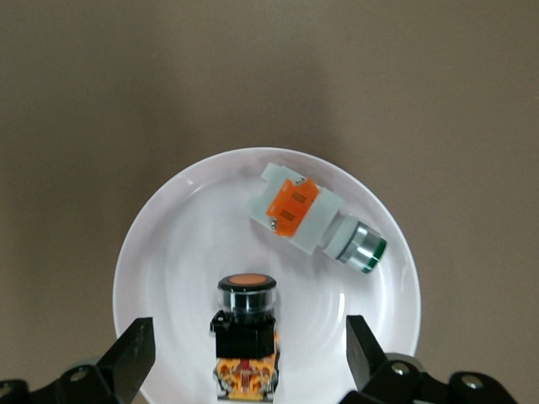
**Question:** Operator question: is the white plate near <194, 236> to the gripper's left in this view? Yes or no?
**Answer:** yes

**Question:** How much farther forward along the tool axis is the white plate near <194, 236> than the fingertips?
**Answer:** 5.3 centimeters

